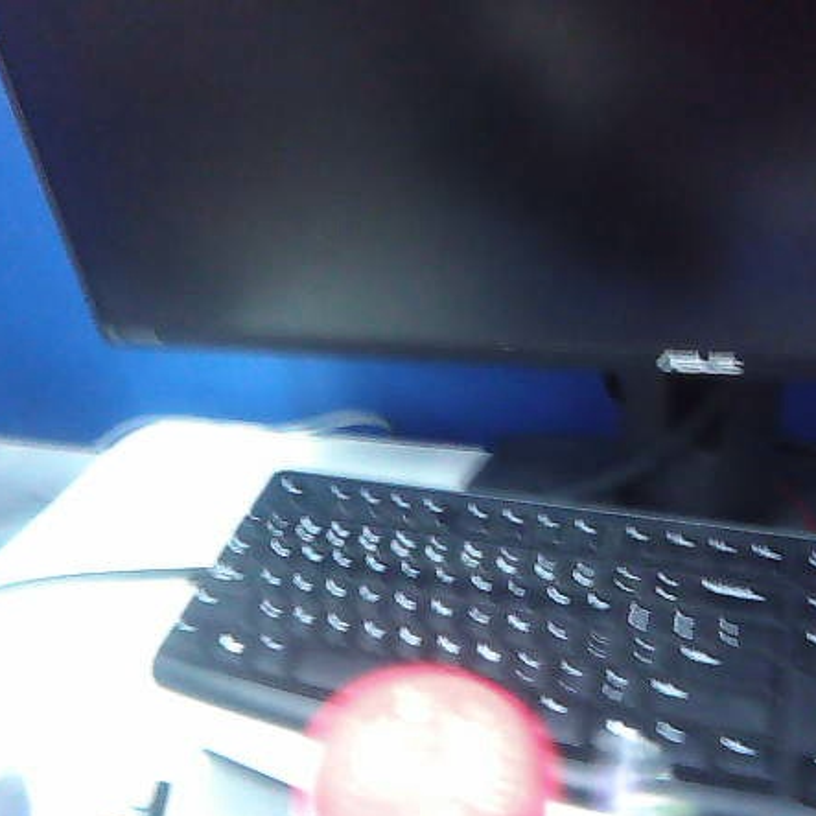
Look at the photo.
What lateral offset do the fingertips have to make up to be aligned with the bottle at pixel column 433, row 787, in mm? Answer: right 13
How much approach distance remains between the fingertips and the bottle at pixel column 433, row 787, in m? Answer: 0.005
